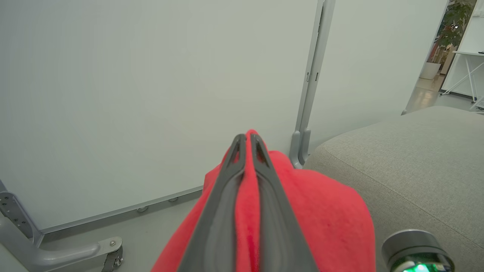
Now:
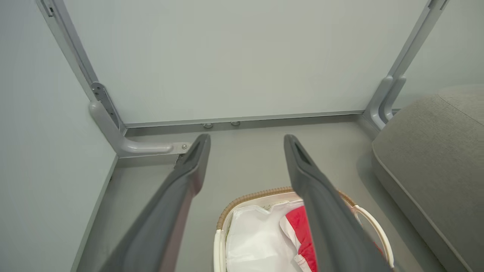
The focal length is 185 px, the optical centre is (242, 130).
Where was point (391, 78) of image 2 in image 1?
[298, 132]
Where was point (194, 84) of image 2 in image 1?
[119, 173]
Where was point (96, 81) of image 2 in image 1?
[4, 190]
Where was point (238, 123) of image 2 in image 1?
[176, 198]
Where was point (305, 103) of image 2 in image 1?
hidden
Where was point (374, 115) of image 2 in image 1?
[296, 163]
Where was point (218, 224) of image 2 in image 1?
out of view
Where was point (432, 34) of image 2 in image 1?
[315, 97]
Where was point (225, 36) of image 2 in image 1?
[145, 127]
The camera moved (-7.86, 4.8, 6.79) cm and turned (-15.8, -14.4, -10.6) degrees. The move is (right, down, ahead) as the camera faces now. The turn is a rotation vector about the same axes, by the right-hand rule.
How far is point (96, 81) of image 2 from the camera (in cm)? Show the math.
In image 1: (4, 190)
Lens distortion: too large to triangulate
Estimated depth ≈ 48.8 cm
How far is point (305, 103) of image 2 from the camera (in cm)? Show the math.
In image 1: hidden, so can't triangulate
Estimated depth ≈ 67.4 cm
